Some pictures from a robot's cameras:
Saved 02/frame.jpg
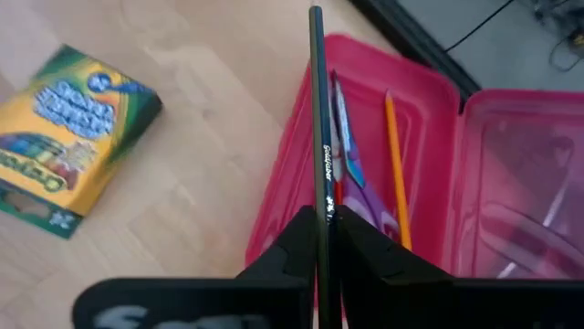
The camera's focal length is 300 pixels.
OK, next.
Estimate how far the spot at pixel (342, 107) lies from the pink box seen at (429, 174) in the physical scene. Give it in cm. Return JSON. {"value_cm": 9.6}
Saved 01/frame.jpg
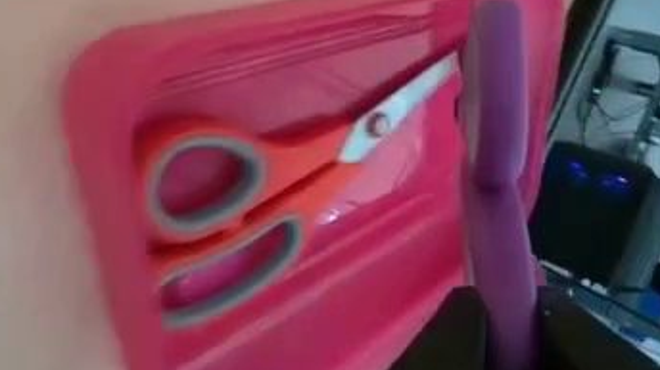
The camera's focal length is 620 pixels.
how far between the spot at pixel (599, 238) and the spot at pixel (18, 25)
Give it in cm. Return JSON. {"value_cm": 212.2}
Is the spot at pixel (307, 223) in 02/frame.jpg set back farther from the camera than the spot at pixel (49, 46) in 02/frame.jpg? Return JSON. {"value": false}
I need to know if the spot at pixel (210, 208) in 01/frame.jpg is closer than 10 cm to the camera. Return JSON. {"value": false}
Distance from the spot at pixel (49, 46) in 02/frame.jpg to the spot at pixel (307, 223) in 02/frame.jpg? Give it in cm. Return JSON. {"value_cm": 27.2}
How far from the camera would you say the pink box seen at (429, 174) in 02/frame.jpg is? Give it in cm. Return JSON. {"value_cm": 25.9}
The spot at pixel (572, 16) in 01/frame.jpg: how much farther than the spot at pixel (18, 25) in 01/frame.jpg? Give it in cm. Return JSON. {"value_cm": 19.6}
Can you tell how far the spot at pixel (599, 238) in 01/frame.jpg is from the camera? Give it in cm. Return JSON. {"value_cm": 202.2}
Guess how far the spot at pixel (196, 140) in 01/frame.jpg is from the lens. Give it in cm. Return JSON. {"value_cm": 20.1}
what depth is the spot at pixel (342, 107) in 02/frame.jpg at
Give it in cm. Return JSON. {"value_cm": 26.6}
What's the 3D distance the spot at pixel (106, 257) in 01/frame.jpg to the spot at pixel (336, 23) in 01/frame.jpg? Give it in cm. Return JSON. {"value_cm": 10.9}
